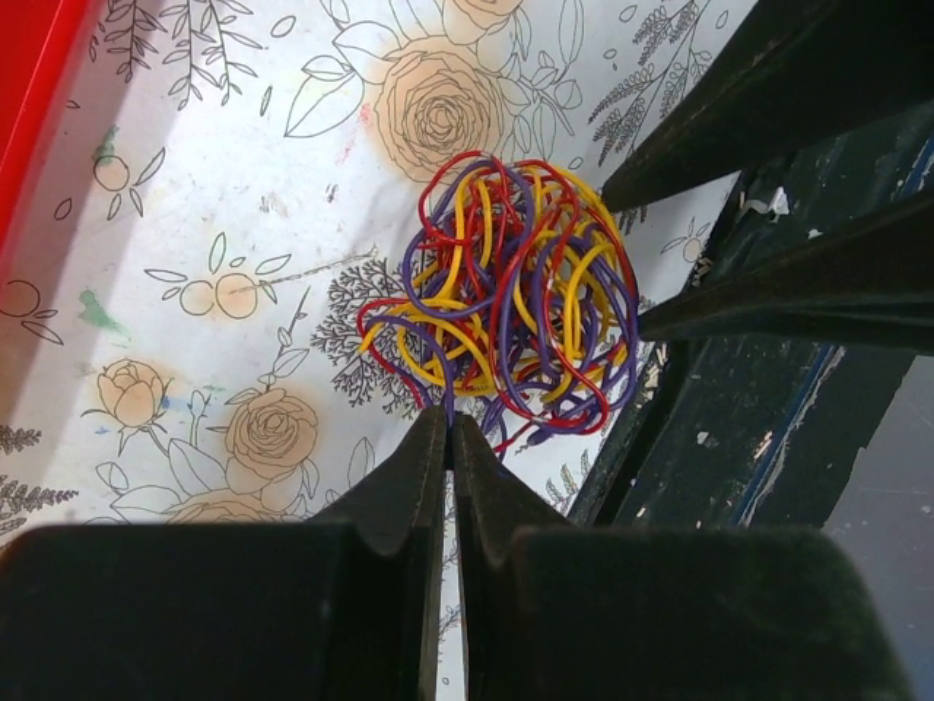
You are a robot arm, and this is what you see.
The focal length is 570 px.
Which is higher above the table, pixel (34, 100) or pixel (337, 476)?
Pixel (34, 100) is higher.

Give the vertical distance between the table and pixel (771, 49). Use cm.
It's 7.4 cm up.

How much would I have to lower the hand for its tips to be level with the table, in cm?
The tips are 3.8 cm up.

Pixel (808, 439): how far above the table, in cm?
It's 0.0 cm up.

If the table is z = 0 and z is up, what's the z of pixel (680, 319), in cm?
Its height is 6.2 cm.

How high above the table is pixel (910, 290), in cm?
Its height is 10.8 cm.

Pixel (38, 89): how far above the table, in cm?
It's 3.3 cm up.

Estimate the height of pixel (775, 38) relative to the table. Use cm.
It's 7.5 cm up.

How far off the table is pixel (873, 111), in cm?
Its height is 6.9 cm.

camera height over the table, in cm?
The camera is at 16.9 cm.

